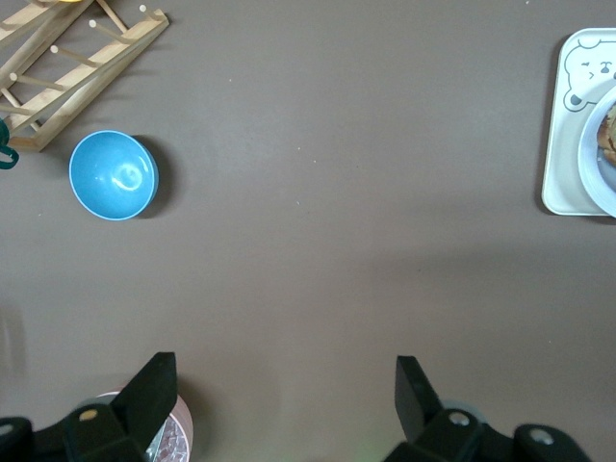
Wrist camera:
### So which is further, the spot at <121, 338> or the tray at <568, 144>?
The spot at <121, 338>.

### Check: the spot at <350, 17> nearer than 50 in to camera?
Yes.

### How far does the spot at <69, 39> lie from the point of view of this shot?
22.9 in.

